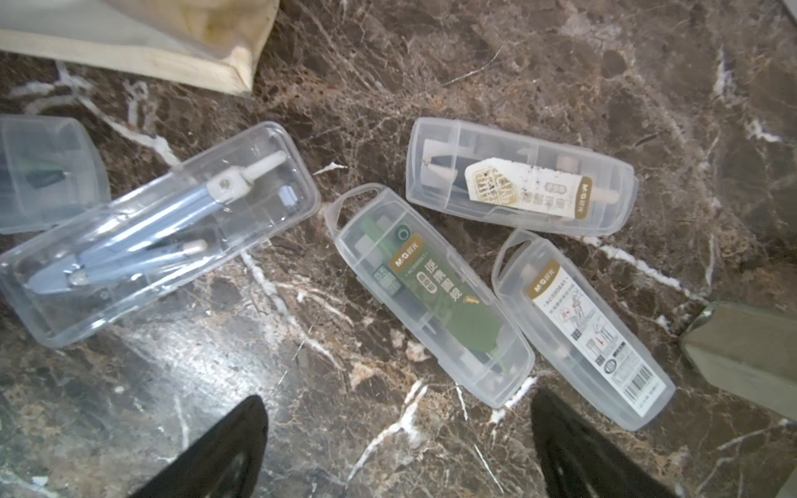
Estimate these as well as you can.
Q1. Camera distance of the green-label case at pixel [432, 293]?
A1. Approx. 144 mm

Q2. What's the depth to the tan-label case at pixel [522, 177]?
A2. Approx. 146 mm

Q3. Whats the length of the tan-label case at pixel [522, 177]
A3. Approx. 131 mm

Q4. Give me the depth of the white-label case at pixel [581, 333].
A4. Approx. 158 mm

